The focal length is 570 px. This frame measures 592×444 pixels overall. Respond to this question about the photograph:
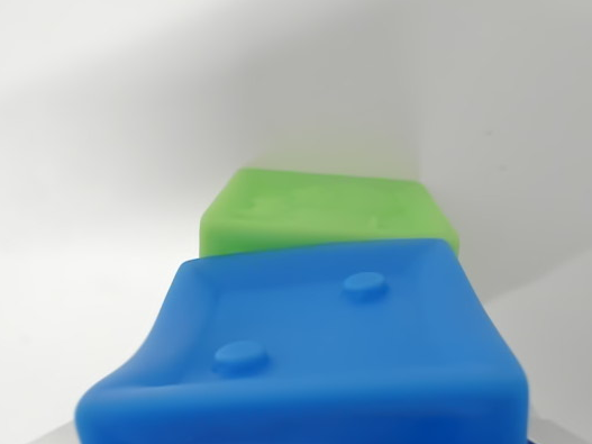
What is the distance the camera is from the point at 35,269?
0.177 m

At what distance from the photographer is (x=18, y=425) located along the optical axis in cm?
19.3

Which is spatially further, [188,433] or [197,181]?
[197,181]

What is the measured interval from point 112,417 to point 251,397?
19mm

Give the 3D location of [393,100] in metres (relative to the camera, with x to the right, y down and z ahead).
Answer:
(0.027, -0.033, 0.156)

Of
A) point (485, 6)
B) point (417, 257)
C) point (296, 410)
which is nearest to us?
point (296, 410)

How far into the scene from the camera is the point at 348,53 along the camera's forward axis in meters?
0.153

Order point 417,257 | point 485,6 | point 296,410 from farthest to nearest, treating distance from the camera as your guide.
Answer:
1. point 485,6
2. point 417,257
3. point 296,410

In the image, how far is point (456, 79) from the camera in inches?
6.02

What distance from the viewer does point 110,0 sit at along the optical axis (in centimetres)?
15.3

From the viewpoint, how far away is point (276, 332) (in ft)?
0.293

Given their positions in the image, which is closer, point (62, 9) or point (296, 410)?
point (296, 410)

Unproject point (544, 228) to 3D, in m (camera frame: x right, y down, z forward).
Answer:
(0.073, 0.002, 0.163)

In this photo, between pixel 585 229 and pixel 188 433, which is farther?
pixel 585 229

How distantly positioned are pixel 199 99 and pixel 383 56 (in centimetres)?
5.2

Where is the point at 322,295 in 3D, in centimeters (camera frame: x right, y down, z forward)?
(0.5, 1.3, 9.9)

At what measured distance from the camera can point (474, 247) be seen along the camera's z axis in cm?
16.6

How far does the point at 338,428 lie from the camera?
0.075 meters

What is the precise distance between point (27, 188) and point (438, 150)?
4.65 inches

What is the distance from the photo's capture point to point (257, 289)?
10.4cm

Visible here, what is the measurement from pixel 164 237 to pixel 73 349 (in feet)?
0.159

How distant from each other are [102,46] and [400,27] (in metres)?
0.079

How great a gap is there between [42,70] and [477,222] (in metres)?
0.128
